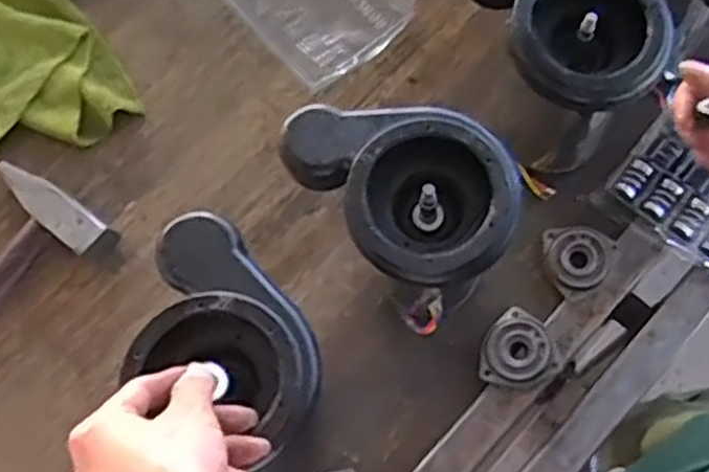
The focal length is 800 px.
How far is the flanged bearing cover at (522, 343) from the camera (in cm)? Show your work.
Endpoints: (516, 306), (516, 389)
True span ≈ 7.1 cm
Span in pixels = 389 - 306 = 83 px
Depth = focal length × true span / span in pixels = 800 × 7.1 / 83 = 68.4 cm
